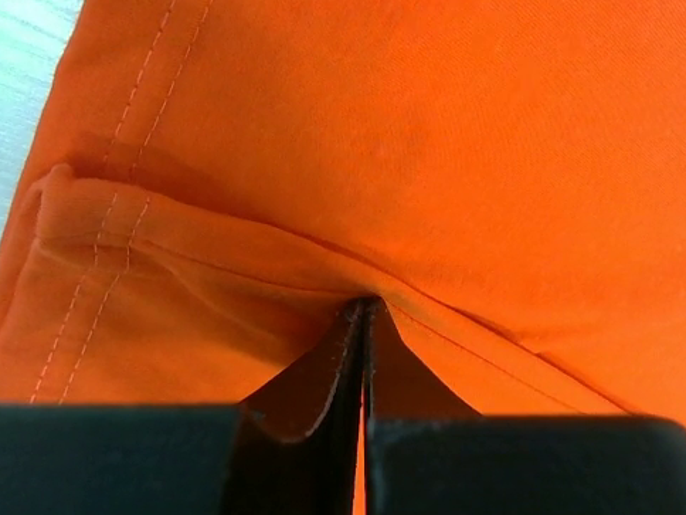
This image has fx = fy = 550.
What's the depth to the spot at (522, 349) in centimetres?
16.5
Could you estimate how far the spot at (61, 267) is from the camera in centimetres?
11.8
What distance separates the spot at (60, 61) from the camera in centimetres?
10.0
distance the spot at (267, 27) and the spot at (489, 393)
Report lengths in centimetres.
12.5
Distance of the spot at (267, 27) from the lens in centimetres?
10.2
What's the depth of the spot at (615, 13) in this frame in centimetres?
11.3
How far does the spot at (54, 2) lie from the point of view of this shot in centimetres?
9.4
